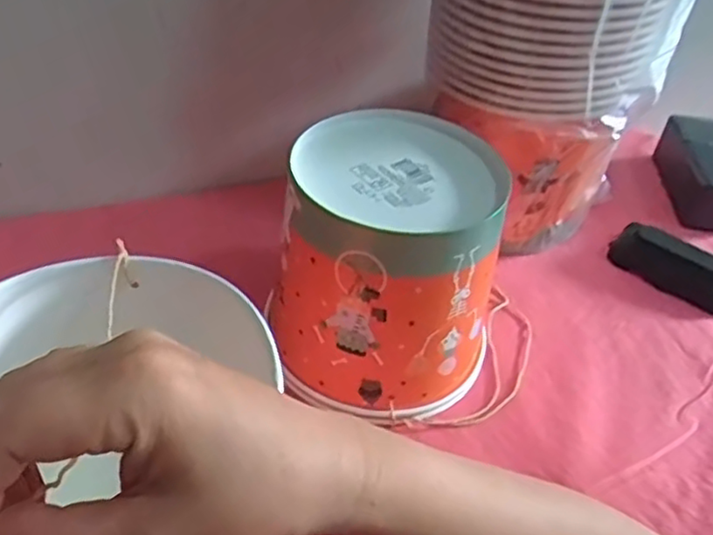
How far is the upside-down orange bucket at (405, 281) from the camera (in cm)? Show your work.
Edge pixels: (384, 108), (384, 418)
True span ≈ 20.0 cm
Span in the image = 418 - 108 = 310 px
Focal length ≈ 690 px
Depth = focal length × true span / span in the image = 690 × 20.0 / 310 = 44.5 cm
